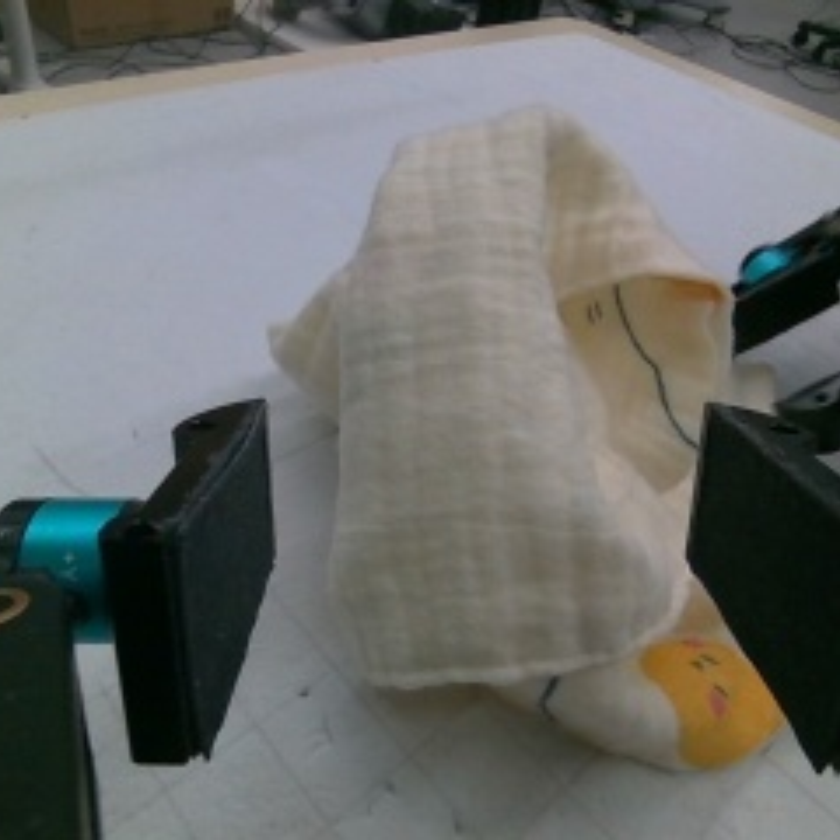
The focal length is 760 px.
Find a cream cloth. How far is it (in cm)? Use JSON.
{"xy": [505, 348], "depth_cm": 13.3}
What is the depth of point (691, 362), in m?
0.18
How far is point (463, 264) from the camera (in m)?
0.14
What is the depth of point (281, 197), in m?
0.31
